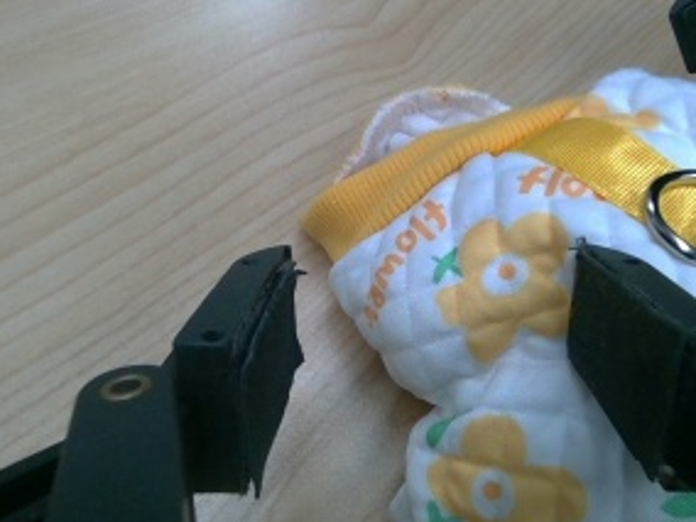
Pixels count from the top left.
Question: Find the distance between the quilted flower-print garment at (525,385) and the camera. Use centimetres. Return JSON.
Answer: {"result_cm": 9}

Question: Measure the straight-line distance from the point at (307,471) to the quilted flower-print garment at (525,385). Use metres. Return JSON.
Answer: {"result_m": 0.07}

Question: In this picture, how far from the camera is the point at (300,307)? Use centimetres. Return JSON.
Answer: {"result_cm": 16}

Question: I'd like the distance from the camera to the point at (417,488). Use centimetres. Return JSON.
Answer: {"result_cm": 11}

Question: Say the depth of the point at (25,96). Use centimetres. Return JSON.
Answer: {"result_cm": 19}

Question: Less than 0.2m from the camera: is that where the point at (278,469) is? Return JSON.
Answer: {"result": true}

